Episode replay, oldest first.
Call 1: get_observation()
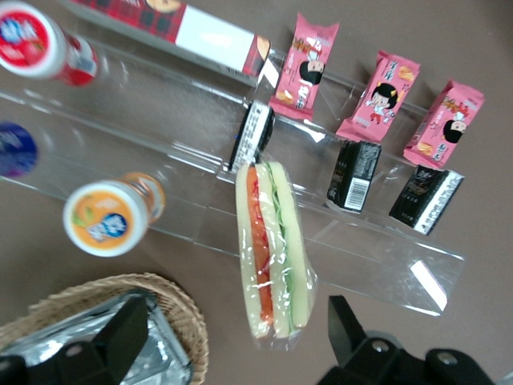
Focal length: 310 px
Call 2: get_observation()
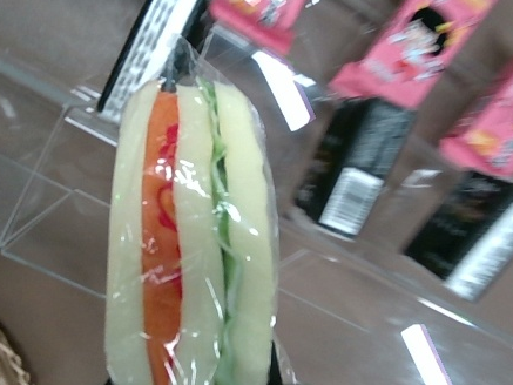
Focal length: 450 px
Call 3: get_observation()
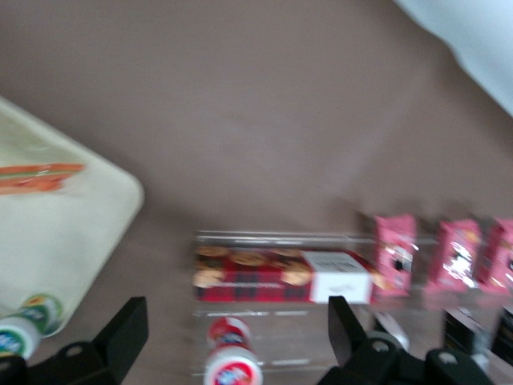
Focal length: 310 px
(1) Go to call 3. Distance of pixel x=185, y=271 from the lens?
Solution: 468 mm
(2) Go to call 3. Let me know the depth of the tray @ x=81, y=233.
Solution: 433 mm
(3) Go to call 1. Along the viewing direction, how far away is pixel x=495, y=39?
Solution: 452 mm
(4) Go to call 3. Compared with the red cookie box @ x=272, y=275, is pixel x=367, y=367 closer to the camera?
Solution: yes
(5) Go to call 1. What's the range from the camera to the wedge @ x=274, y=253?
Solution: 248 mm
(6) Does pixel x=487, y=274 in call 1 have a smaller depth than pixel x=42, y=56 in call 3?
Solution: no
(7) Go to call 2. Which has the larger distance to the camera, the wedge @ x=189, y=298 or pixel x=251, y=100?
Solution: pixel x=251, y=100
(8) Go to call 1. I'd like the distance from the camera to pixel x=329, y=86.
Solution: 444 mm
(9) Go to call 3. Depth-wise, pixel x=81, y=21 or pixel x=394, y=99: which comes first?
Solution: pixel x=81, y=21
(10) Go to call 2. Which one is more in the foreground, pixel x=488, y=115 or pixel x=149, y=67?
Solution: pixel x=149, y=67
